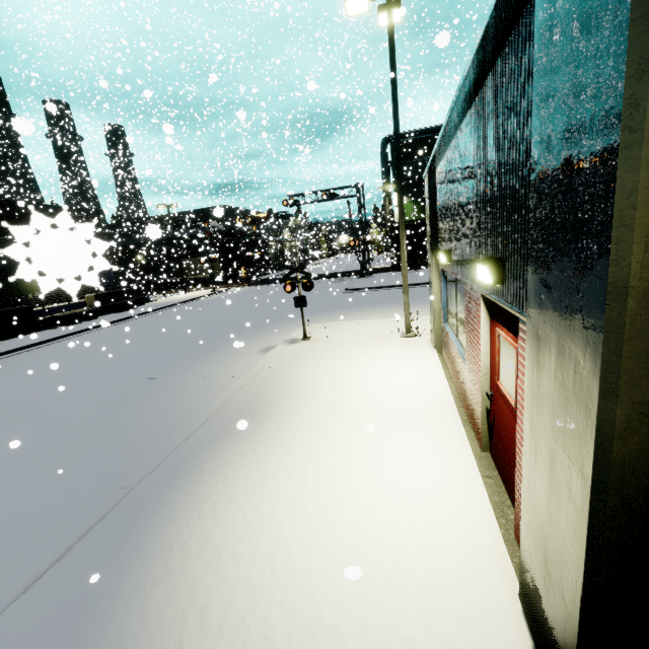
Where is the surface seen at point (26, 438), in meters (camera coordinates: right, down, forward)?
(-6.89, 2.64, 7.51)

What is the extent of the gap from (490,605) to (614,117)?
12.0 ft

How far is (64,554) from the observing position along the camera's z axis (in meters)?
3.89

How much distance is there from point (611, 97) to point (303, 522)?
14.6 ft

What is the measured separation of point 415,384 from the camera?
7348 millimetres

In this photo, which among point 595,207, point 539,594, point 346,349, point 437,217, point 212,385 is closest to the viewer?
point 595,207

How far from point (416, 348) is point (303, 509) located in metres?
6.63

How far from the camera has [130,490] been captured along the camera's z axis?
192 inches

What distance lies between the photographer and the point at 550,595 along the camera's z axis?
7.20 ft

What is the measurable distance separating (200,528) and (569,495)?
3974 mm

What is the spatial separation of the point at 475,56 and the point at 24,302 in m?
30.7

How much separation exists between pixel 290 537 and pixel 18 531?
4.18m

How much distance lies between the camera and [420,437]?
536cm

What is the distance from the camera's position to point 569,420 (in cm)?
179

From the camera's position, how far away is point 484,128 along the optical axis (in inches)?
151

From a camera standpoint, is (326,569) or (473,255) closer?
(326,569)

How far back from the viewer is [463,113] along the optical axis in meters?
4.59

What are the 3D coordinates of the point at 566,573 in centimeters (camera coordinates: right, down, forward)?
(144, 148, 193)

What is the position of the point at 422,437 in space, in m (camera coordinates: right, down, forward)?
(1.62, 1.87, 5.36)

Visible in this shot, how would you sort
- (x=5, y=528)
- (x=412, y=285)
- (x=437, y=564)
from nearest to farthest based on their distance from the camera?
(x=437, y=564)
(x=5, y=528)
(x=412, y=285)

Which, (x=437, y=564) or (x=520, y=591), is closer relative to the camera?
(x=520, y=591)

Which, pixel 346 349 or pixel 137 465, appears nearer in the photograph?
pixel 137 465

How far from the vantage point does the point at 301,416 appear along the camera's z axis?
651 centimetres
